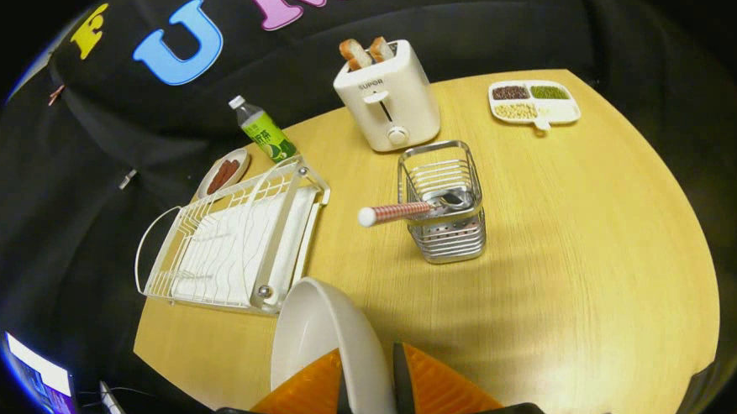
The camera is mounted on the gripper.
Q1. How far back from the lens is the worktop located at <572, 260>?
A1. about 0.219 m

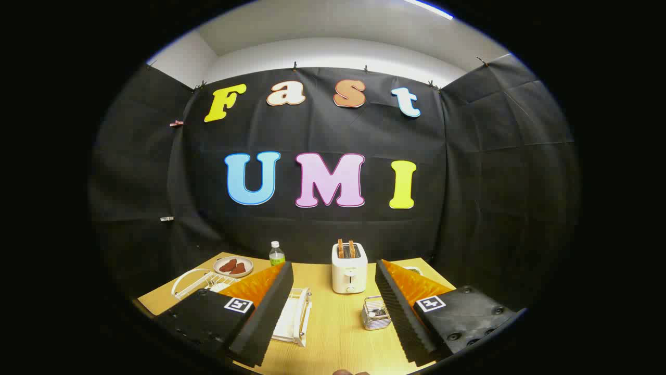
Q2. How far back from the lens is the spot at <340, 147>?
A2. about 0.859 m

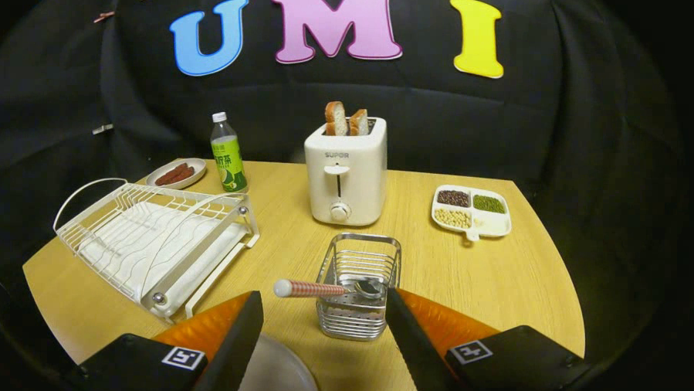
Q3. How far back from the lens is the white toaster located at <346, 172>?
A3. about 0.374 m

